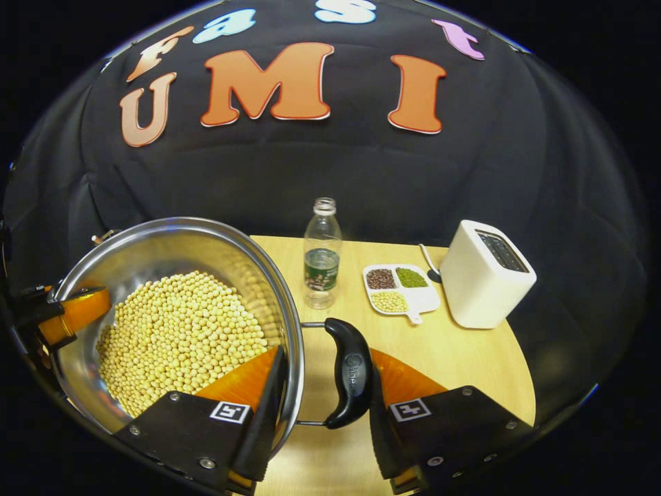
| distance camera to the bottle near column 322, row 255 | 347 millimetres. |
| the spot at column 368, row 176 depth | 603 millimetres. |
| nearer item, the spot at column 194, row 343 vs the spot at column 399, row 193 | The spot at column 194, row 343. |
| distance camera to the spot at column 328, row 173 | 599 millimetres. |
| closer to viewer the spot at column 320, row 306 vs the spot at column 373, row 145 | The spot at column 320, row 306. |
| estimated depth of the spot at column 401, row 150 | 553 millimetres. |
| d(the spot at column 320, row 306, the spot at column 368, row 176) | 420 millimetres. |
